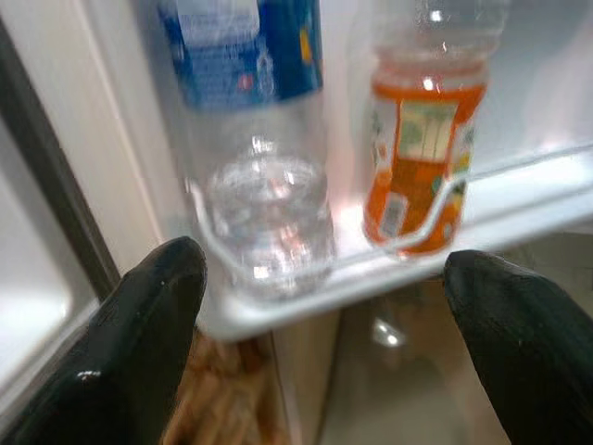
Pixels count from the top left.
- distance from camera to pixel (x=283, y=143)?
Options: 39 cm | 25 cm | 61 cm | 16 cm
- 16 cm
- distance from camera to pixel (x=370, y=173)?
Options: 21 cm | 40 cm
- 21 cm
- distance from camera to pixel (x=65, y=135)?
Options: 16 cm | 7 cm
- 16 cm
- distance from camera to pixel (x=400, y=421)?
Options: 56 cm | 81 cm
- 81 cm
